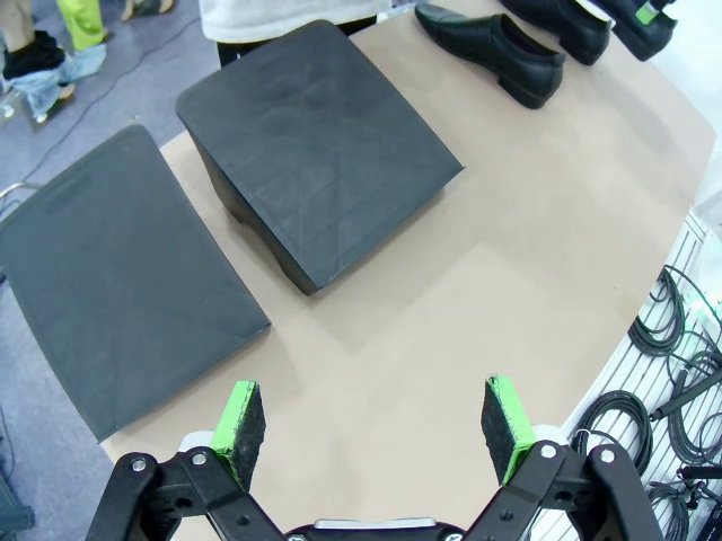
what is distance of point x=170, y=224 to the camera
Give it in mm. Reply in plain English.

351 mm.

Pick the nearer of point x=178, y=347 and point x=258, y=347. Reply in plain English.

Point x=178, y=347 is the nearer one.

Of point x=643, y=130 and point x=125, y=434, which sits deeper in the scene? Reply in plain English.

Probably point x=643, y=130.

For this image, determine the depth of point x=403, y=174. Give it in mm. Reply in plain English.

It's 417 mm away.

